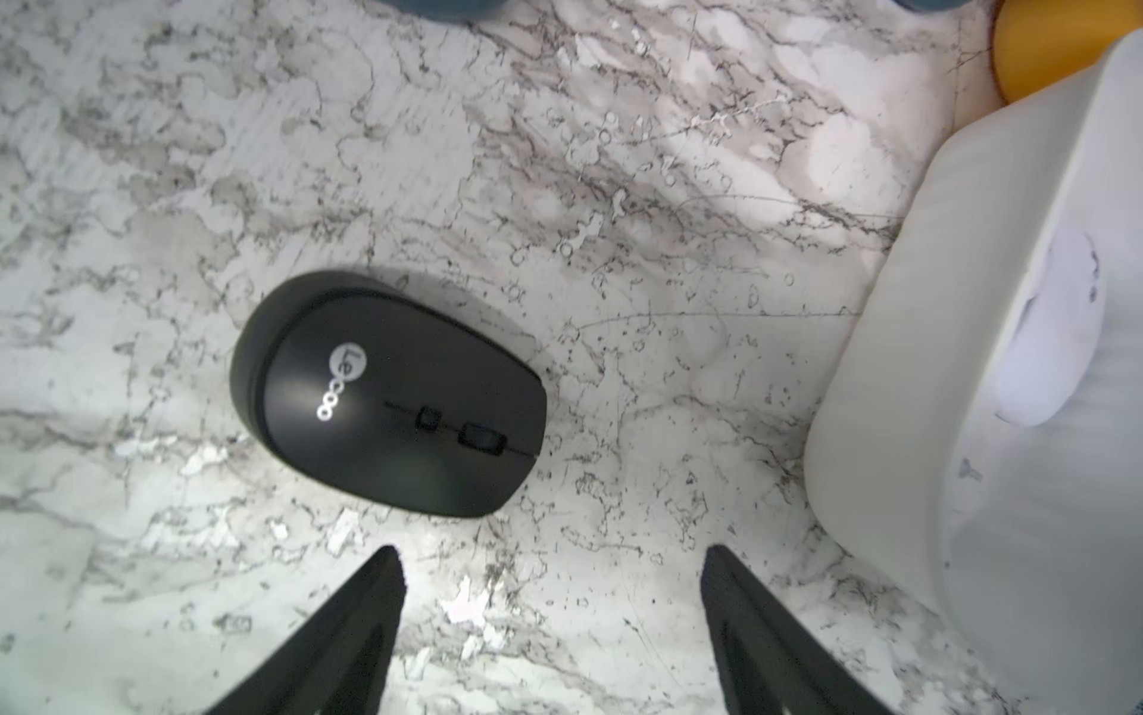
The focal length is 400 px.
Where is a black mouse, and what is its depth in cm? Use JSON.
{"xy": [383, 398], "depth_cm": 11.7}
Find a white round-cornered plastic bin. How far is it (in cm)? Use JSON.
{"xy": [994, 510], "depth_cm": 22.8}
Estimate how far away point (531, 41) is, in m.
0.16
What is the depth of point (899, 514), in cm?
14.5
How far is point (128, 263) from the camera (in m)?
0.12
